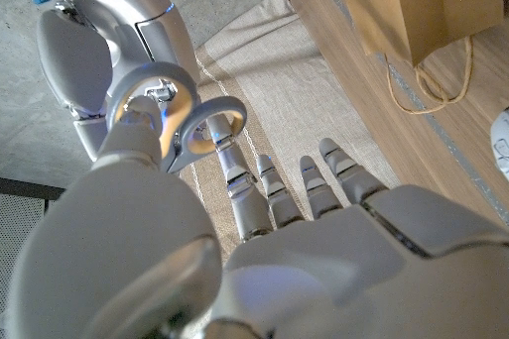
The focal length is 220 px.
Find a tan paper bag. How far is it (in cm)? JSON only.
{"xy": [413, 16], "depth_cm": 14.6}
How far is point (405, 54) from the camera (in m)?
0.165
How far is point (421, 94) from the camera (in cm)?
28.0
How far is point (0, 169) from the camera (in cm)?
104.1
